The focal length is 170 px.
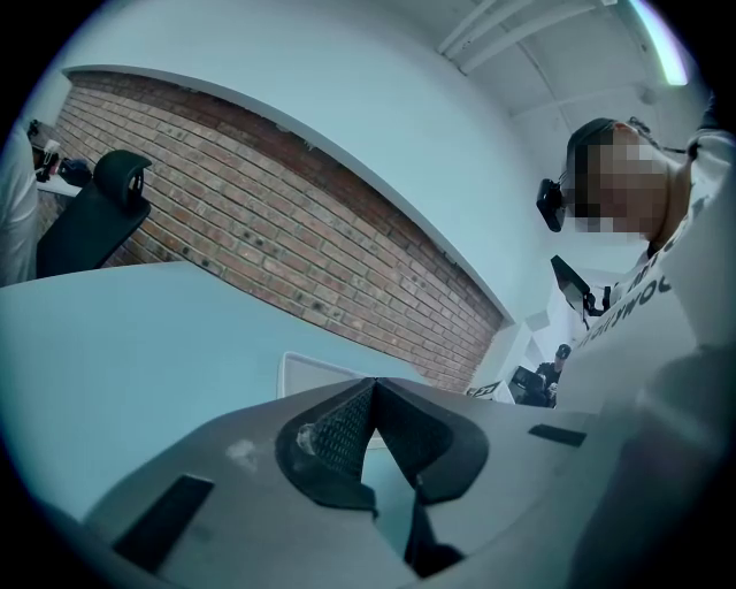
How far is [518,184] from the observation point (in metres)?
1.007

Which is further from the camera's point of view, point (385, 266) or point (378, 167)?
point (385, 266)

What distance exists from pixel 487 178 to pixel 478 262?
0.554m

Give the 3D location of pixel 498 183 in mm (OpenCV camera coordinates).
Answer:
(869, -755, 905)

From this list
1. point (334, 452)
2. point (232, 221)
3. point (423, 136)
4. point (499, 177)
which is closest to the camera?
point (334, 452)

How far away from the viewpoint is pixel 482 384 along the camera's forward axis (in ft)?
4.273

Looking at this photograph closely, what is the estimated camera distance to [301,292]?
71.9 centimetres

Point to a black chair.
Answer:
(97, 213)

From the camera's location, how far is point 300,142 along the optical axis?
0.582 m

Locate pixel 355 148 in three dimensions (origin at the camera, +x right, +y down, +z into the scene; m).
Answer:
(-0.058, -0.566, 0.559)

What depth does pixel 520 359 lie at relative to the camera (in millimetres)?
1379

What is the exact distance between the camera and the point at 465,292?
112.1 cm

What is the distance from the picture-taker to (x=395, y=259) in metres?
0.865

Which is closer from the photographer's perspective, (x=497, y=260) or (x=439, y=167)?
(x=439, y=167)

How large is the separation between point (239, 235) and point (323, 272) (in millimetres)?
382

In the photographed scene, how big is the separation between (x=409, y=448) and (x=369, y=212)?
0.837 m

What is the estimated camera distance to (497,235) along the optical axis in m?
0.966

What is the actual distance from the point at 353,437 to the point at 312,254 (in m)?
0.718
